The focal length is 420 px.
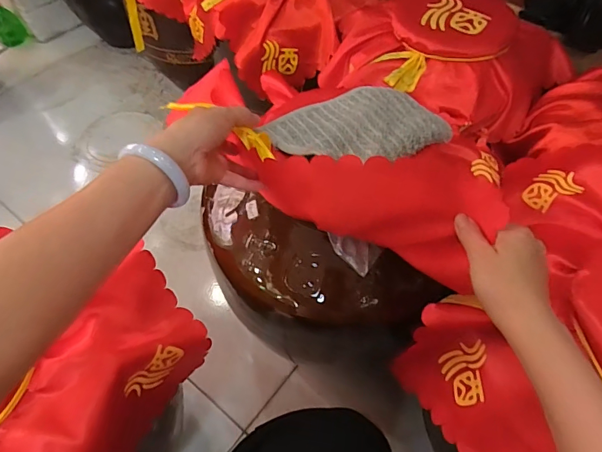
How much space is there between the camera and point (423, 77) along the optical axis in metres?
0.65

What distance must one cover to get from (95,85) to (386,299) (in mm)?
1161

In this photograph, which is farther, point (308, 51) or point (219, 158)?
point (308, 51)

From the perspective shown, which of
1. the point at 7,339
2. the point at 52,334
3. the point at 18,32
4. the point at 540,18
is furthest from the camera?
the point at 18,32

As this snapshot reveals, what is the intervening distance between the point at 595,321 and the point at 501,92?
1.295 feet

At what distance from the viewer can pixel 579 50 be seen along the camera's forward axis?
28.36 inches

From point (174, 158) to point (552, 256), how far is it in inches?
15.22

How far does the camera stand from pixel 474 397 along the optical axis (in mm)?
414

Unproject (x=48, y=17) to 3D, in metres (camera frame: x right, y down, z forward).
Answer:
(-0.792, -0.654, 1.317)

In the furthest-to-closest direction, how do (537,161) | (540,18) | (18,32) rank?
(18,32), (540,18), (537,161)

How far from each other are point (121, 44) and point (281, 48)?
0.78 metres

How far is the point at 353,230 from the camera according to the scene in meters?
0.44

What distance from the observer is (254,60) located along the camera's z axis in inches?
30.72

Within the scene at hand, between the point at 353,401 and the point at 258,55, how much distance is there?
0.65 meters

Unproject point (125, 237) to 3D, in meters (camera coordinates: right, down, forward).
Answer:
(-0.128, 0.009, 0.307)

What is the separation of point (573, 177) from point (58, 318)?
540mm

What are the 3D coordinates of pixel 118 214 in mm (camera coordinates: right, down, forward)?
(-129, -8, 296)

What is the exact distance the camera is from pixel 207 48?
2.952 ft

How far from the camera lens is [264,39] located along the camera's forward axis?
0.75 m

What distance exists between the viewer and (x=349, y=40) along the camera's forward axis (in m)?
0.72

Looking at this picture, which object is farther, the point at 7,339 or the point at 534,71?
the point at 534,71

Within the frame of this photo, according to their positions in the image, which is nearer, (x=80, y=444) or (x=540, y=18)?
(x=80, y=444)

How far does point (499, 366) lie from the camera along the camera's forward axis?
40.7 centimetres
